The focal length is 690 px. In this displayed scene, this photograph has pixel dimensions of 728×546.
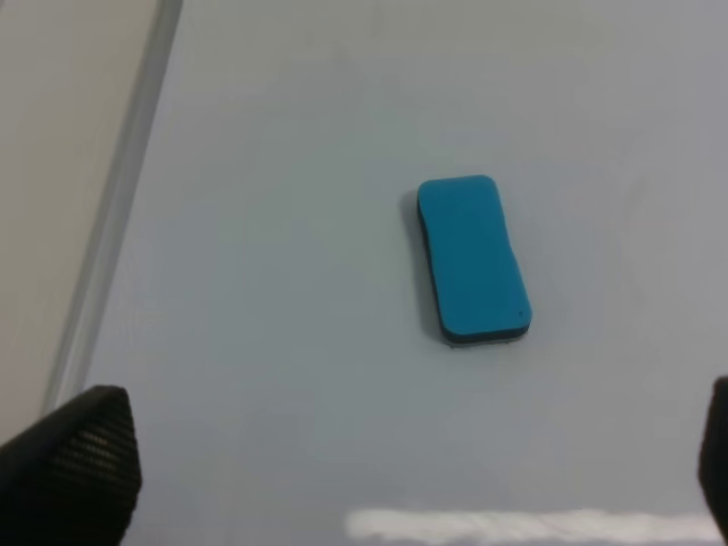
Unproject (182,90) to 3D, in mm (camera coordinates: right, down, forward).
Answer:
(-120, -119, 464)

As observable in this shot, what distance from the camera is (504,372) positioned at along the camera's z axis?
14.62 inches

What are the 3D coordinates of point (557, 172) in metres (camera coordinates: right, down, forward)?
(0.119, -0.059, 0.425)

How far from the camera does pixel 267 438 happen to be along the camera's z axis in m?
0.361

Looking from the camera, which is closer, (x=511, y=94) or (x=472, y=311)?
(x=472, y=311)

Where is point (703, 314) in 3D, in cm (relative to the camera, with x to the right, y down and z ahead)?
(18.6, 2.5, 38.2)

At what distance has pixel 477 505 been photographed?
0.341 meters

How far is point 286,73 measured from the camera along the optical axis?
0.468m

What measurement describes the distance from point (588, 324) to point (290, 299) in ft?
0.547

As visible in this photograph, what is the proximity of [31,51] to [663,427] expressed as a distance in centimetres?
44.2

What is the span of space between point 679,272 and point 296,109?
0.833ft

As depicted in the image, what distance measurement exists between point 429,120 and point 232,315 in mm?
177

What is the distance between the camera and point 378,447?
1.169 ft

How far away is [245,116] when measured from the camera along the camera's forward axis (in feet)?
1.491

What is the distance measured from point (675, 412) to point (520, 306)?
0.094 m

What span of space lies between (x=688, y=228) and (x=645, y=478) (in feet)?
0.490

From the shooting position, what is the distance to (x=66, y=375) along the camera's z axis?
1.256ft

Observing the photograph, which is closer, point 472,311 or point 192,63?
point 472,311

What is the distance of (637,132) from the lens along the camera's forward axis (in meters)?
0.435

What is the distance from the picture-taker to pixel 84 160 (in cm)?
44.1
